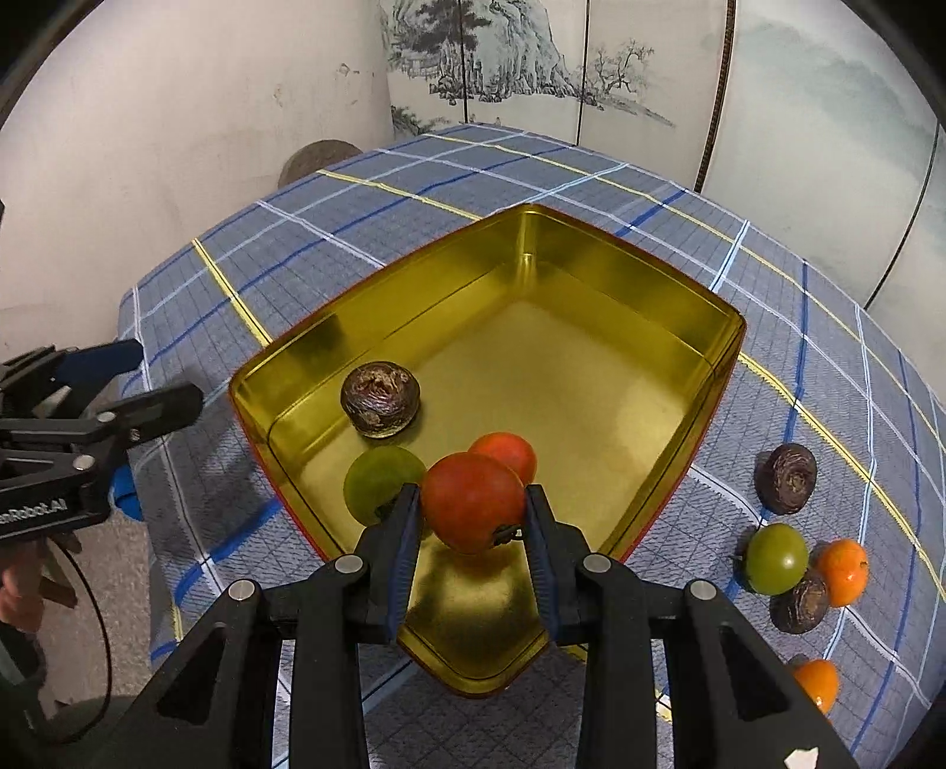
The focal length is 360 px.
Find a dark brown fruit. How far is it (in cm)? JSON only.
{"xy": [379, 398], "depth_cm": 17.1}
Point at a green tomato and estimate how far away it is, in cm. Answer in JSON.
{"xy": [378, 480], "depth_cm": 13.9}
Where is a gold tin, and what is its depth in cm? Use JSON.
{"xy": [661, 308], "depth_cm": 21.3}
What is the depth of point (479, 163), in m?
0.417
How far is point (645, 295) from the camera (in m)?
0.216
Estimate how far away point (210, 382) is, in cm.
21.3
